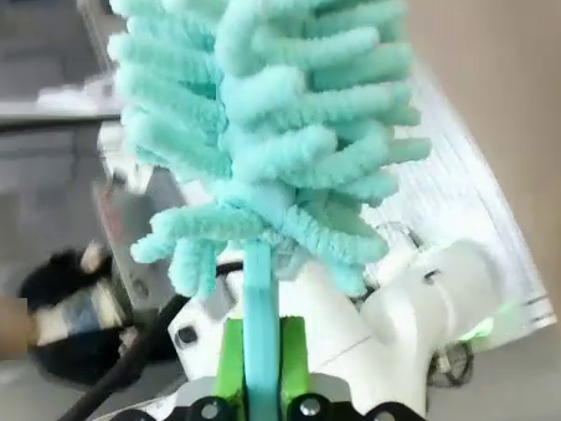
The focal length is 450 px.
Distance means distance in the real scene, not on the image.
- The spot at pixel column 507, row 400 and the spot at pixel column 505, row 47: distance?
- ~1315 mm
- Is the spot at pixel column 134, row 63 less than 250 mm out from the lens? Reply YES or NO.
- YES
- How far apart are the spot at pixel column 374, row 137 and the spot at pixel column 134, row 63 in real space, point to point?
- ~66 mm
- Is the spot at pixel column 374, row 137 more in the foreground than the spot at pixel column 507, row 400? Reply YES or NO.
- YES
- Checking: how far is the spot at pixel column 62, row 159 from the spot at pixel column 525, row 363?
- ~3352 mm
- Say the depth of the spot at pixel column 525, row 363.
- ~1270 mm
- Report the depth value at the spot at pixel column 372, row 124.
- ~115 mm
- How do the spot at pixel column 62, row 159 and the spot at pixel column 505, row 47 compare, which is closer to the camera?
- the spot at pixel column 505, row 47
